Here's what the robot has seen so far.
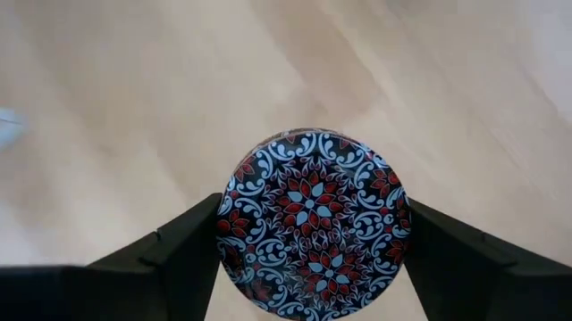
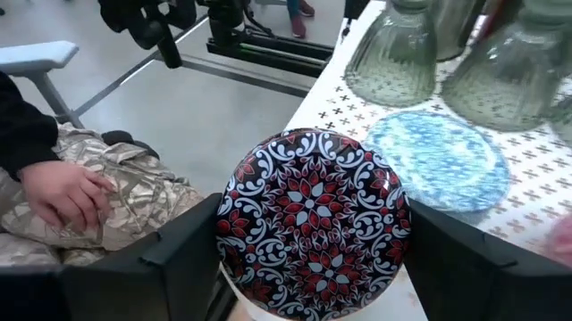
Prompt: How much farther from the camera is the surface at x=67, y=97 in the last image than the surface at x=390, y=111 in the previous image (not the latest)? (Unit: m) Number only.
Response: 1.691

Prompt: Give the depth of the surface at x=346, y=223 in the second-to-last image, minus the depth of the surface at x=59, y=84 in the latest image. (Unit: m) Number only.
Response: -1.924

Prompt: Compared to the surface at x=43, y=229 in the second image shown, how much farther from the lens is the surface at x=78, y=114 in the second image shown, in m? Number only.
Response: 1.290

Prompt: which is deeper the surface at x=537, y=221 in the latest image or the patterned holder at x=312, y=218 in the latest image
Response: surface at x=537, y=221 in the latest image

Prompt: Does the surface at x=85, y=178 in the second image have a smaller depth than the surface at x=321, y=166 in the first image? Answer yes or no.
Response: no

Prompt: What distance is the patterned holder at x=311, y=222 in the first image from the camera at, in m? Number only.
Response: 0.090

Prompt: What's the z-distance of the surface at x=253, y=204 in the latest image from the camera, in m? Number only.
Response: 0.088

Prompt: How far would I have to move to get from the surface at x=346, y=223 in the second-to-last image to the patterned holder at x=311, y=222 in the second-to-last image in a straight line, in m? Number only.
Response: 0.011

